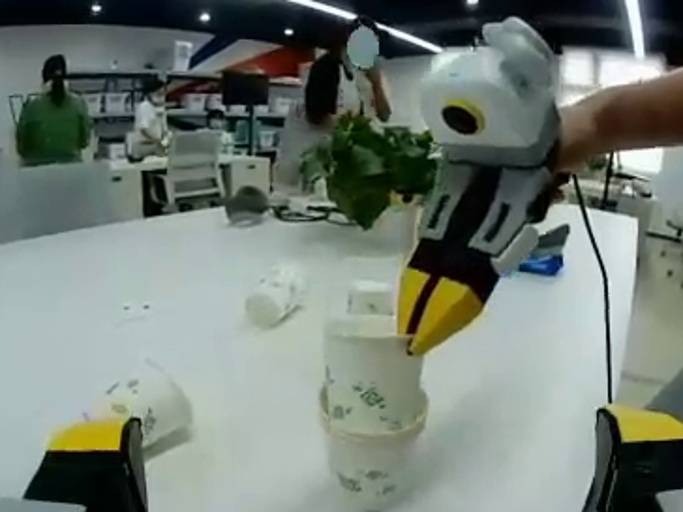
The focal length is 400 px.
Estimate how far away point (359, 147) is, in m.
0.830
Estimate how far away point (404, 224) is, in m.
0.917
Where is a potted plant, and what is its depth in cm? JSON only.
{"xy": [370, 164], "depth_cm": 82.0}
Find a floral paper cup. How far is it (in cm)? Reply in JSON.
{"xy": [370, 372], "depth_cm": 21.3}
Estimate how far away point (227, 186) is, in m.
3.280
